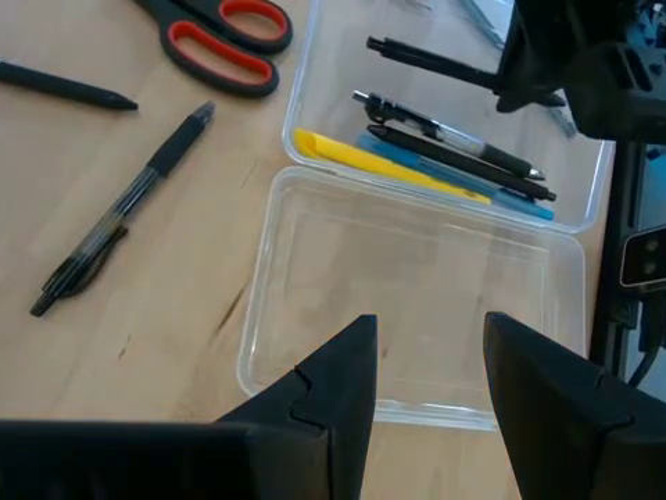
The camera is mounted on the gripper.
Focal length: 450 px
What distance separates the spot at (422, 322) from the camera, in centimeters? 27.4 centimeters
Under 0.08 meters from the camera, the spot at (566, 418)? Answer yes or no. yes
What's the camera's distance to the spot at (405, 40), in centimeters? 33.9 centimeters
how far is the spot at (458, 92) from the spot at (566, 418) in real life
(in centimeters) 31.9 centimeters
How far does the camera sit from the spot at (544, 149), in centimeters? 34.8 centimeters
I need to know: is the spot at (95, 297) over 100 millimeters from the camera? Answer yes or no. yes
